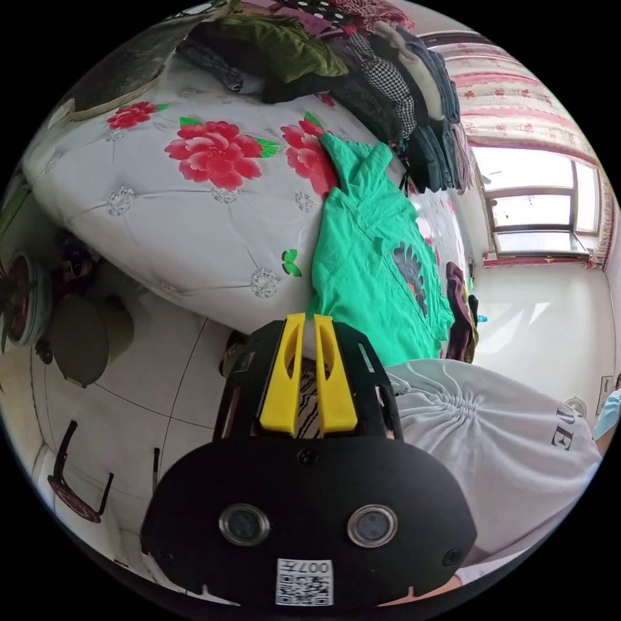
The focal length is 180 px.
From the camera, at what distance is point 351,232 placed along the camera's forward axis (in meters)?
0.300

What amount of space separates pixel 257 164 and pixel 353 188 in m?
0.192

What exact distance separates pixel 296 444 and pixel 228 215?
223mm

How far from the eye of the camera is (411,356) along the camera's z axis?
1.525 ft

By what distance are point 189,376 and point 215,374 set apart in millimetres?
146

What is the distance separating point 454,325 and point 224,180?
1.204 metres

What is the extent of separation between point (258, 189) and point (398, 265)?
0.381 metres

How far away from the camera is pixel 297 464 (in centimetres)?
4.4

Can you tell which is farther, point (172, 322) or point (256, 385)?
point (172, 322)

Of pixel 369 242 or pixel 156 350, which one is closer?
pixel 369 242

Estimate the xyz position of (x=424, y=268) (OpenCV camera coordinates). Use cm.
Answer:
(38.5, -16.4, 54.4)

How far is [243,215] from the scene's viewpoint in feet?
0.626

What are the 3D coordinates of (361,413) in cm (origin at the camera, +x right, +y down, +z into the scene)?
(2.0, 3.8, 6.4)

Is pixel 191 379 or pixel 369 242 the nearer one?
pixel 369 242

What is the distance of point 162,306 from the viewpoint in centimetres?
73.7

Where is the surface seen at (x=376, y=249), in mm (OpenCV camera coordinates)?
(128, -133, 337)

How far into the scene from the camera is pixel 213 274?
7.03 inches

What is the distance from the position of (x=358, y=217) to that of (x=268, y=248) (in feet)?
0.649

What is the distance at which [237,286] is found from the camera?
193 mm

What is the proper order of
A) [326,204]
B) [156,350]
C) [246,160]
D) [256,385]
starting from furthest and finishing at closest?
1. [156,350]
2. [326,204]
3. [246,160]
4. [256,385]

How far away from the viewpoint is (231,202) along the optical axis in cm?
18.0

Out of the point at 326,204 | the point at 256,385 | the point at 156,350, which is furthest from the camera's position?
the point at 156,350

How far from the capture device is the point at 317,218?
10.40 inches
